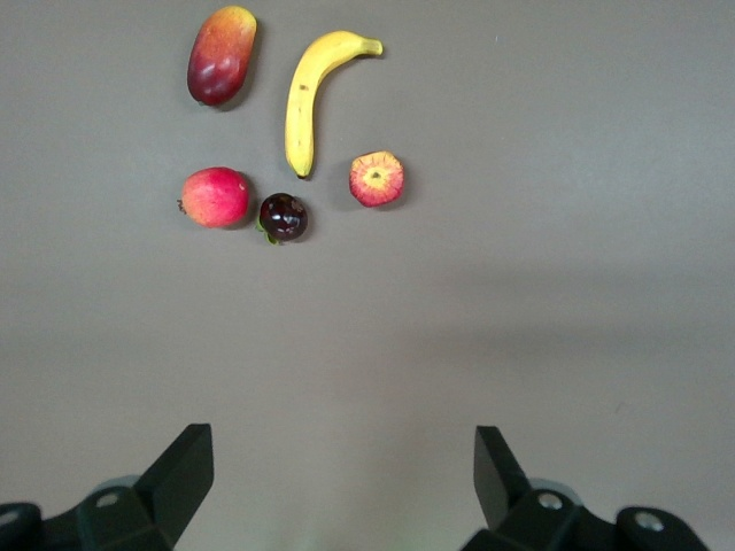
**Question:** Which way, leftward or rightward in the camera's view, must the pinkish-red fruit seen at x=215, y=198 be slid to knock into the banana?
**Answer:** Rightward

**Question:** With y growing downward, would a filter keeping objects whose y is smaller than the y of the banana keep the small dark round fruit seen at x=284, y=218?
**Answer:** No

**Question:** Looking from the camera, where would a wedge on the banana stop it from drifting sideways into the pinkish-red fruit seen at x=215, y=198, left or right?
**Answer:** Left

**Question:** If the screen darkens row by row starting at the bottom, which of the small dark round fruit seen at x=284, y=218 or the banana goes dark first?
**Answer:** The small dark round fruit

